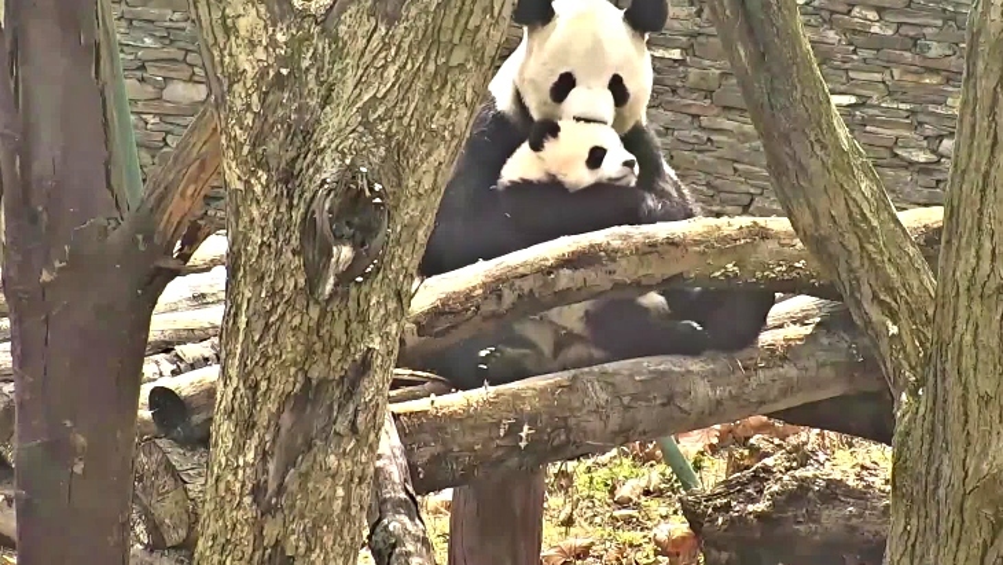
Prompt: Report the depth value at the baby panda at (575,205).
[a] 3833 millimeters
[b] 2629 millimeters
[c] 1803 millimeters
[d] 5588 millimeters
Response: a

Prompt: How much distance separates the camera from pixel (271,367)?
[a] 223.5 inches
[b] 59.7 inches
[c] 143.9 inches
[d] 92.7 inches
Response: d

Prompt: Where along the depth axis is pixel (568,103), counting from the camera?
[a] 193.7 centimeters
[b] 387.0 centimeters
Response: b

